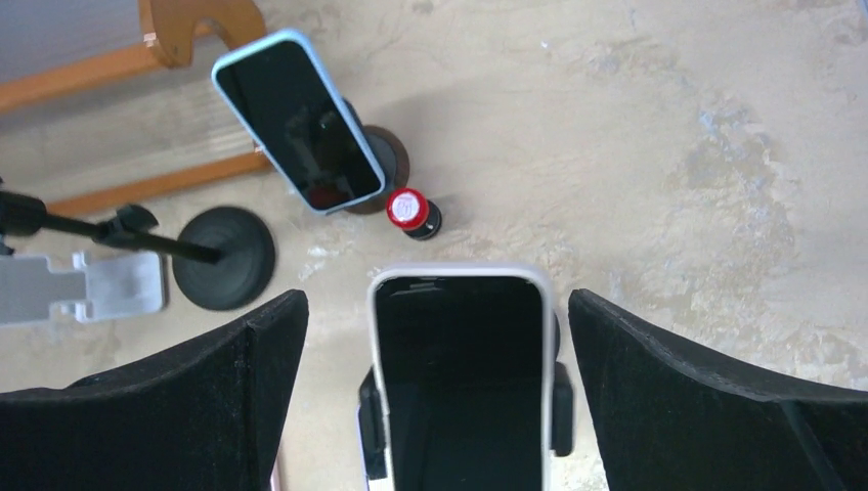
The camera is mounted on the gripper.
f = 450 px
Q1. Suppose the phone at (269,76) gets flicked horizontally so it leaves the picture as soon as possible. Does it go left or right?
A1. Left.

Q2. To hold on to the phone for as long as possible while panning, which way should the camera go, right or left?
A2. Left.

